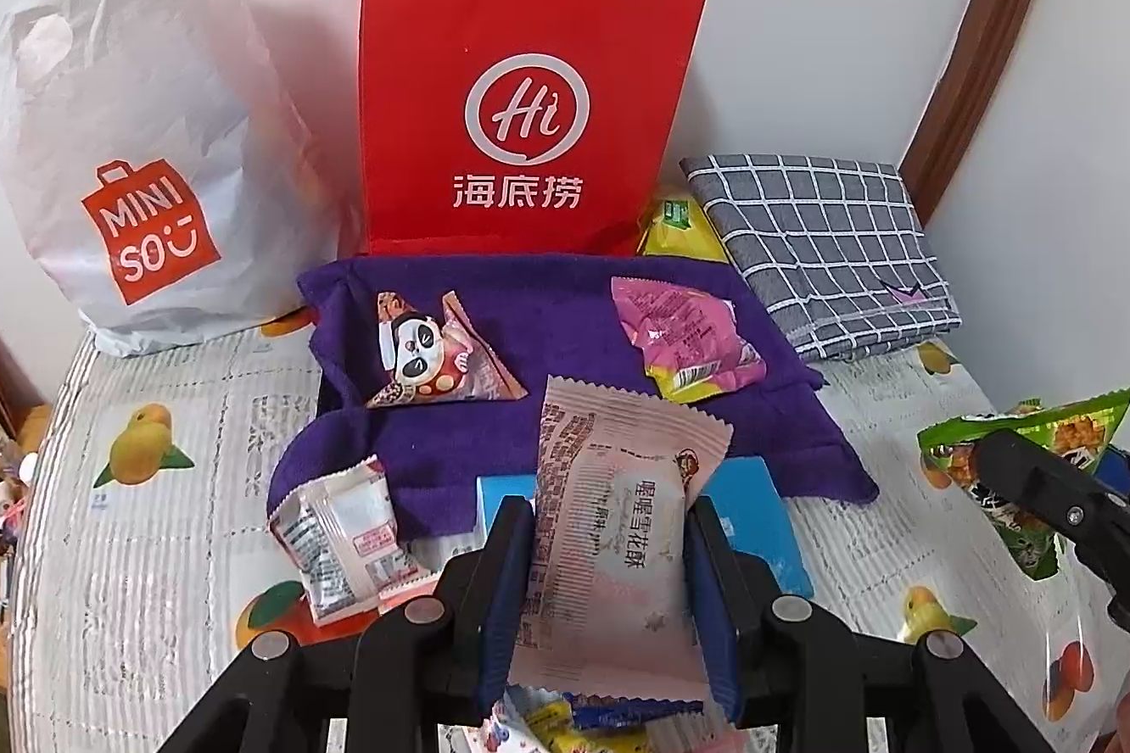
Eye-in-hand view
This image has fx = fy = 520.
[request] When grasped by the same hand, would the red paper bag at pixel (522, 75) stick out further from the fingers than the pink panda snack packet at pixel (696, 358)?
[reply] Yes
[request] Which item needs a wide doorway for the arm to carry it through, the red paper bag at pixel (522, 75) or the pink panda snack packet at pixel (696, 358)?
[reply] The red paper bag
